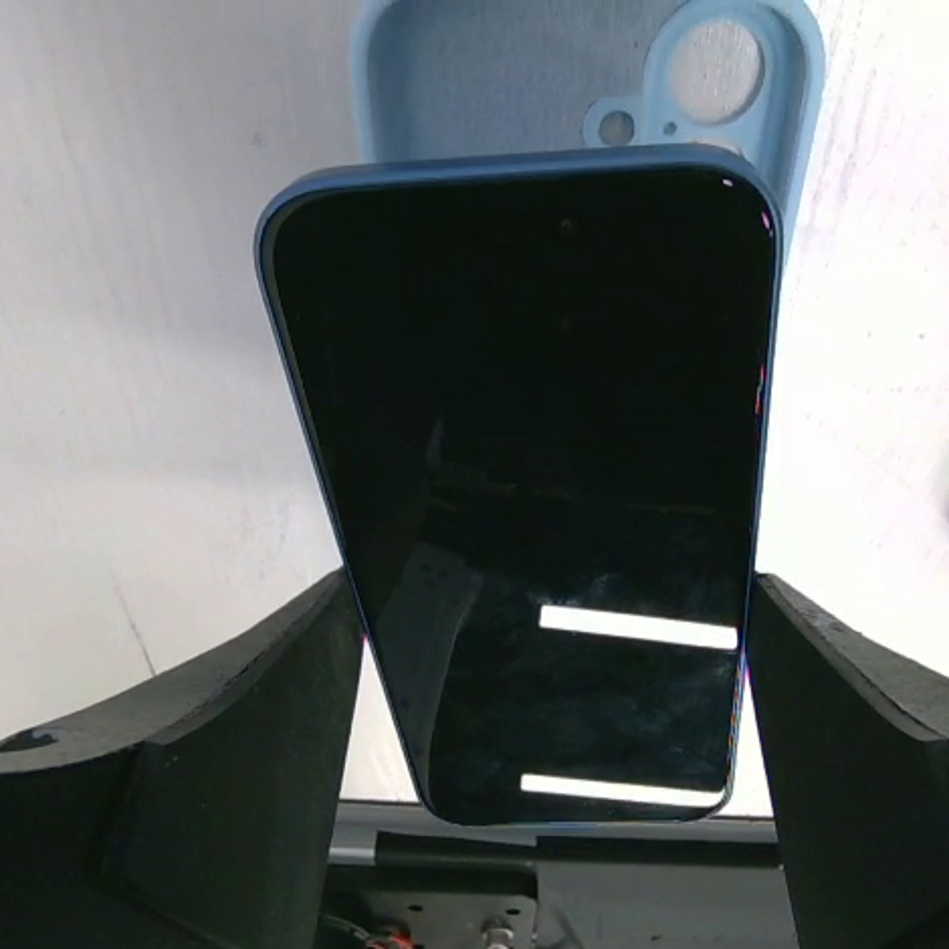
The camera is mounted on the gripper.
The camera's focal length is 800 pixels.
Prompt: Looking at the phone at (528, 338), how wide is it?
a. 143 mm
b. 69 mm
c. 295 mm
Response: b. 69 mm

